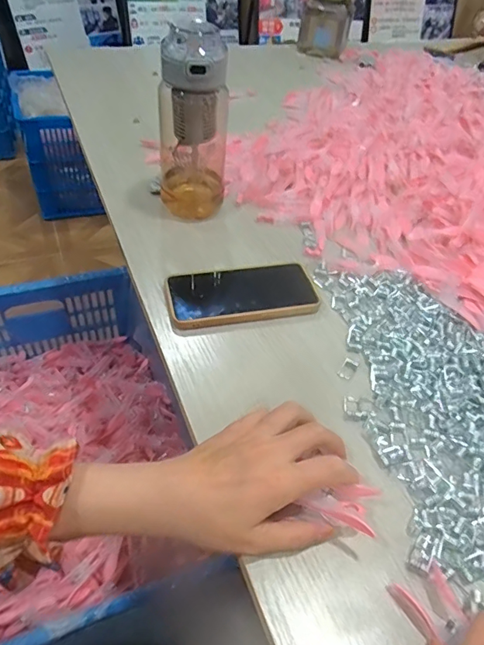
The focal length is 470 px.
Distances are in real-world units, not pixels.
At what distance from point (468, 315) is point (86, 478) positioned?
40.5 cm

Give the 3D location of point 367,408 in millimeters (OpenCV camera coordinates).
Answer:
(112, 76, 418)

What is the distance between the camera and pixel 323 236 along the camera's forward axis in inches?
23.30

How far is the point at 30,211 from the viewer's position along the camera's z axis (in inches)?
69.70

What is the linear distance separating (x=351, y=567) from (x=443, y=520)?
0.079 metres

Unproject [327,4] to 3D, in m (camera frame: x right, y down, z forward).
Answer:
(0.192, -0.719, 1.059)

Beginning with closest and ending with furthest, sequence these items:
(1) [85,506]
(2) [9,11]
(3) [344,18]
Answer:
1. (1) [85,506]
2. (3) [344,18]
3. (2) [9,11]

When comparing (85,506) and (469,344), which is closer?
(85,506)

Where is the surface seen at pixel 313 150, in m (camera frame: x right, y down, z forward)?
(0.109, -0.262, 0.714)

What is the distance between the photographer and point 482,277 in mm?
522

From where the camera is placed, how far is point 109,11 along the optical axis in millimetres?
2410

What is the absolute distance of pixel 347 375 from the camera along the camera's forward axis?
0.445 m

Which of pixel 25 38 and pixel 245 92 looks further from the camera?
pixel 25 38

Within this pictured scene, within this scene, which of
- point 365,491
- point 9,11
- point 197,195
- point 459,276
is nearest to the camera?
point 365,491

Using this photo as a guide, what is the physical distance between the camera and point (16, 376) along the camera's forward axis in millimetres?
1018

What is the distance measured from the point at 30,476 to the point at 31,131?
1.560m

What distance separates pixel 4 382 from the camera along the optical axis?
3.255 ft

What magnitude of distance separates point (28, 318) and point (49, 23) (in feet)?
6.574

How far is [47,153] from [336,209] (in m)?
1.326

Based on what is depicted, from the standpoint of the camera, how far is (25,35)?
88.11 inches

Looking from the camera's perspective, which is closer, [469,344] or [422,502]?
[422,502]

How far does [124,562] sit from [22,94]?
60.16 inches

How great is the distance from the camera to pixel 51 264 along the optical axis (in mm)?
1623
